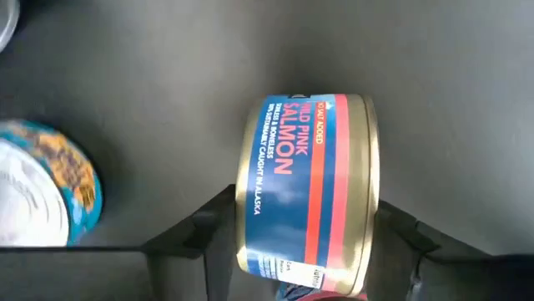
Measure longest side of the salmon tin located at [304, 192].
Somewhere around 0.067 meters.
The teal-labelled tin located at [42, 184] is how far from the camera?
Roughly 0.138 meters.
width of the salmon tin located at [304, 192]?
I'd estimate 0.045 meters.
Looking at this photo, what's the depth of the salmon tin located at [304, 192]?
About 0.081 meters.
